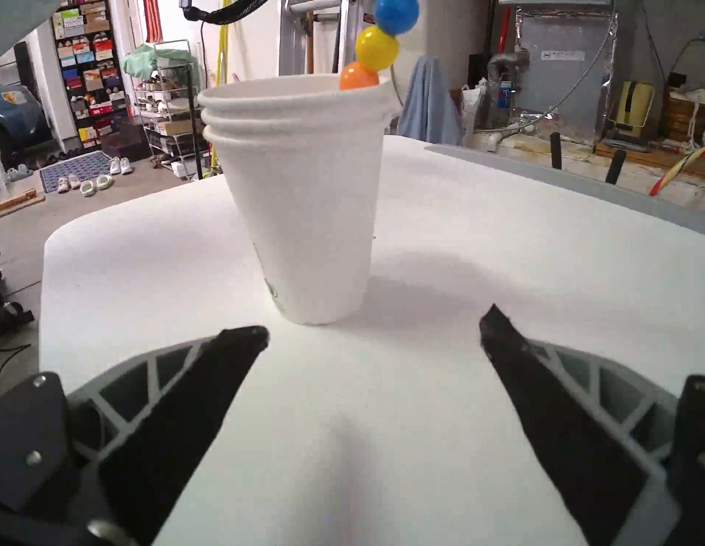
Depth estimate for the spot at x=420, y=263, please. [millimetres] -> Looks like 245 mm.
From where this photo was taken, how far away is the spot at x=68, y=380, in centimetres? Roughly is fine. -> It's about 17 cm away.
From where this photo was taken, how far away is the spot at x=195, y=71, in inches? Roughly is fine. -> Around 100 in.
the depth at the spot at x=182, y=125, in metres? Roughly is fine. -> Somewhere near 2.71 m.
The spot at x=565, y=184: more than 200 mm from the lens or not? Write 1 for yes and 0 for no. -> 1
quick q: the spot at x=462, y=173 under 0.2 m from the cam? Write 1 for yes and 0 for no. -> 0
